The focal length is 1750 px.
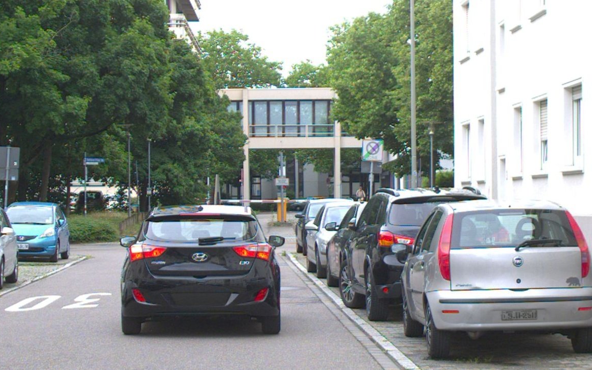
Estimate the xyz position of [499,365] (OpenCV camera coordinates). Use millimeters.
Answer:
(1867, 1650, 16145)

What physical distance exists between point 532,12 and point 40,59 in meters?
28.8

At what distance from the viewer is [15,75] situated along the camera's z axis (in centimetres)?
7099

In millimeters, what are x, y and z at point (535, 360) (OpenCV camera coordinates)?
(2258, 1646, 16579)

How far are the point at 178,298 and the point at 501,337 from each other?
3.67 m

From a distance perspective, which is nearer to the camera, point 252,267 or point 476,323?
point 476,323

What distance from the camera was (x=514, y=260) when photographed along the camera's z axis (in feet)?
53.3

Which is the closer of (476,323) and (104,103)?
(476,323)

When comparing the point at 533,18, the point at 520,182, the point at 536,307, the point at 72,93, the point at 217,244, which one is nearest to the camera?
the point at 536,307

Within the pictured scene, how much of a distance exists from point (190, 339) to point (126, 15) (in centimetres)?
5004

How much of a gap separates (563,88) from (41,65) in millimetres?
33474

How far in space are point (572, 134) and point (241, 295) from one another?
13884 mm

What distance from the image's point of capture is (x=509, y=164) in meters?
40.4

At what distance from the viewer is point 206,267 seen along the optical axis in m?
18.6

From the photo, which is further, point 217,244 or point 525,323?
point 217,244

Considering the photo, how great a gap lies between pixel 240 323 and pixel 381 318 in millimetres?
3951

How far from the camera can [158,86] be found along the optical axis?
227ft

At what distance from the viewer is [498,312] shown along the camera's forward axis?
16117 mm

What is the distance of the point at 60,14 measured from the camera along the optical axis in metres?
63.3

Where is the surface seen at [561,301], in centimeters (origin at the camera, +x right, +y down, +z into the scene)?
(244, 106, 1617)

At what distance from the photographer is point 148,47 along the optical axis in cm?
6761

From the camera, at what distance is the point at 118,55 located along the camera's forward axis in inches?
2649

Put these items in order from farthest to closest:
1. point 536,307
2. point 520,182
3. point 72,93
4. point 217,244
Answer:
point 72,93 > point 520,182 > point 217,244 > point 536,307
